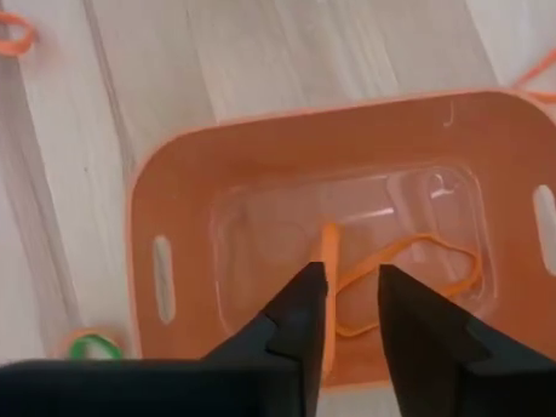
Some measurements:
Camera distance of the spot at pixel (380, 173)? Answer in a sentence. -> Measured from the camera, the spot at pixel (380, 173) is 18.6 centimeters away.
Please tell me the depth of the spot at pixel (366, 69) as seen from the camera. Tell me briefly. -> The depth of the spot at pixel (366, 69) is 19.5 centimeters.
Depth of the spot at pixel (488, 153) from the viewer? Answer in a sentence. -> The camera sees the spot at pixel (488, 153) at a depth of 16.8 centimeters.
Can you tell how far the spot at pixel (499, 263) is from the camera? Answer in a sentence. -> In camera coordinates, the spot at pixel (499, 263) has a depth of 16.6 centimeters.
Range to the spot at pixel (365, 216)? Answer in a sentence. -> The camera's distance to the spot at pixel (365, 216) comes out to 18.5 centimeters.
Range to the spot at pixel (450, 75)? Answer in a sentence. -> The range from the camera to the spot at pixel (450, 75) is 18.8 centimeters.
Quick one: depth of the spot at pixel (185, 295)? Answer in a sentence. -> From the look of it, the spot at pixel (185, 295) is 16.6 centimeters from the camera.
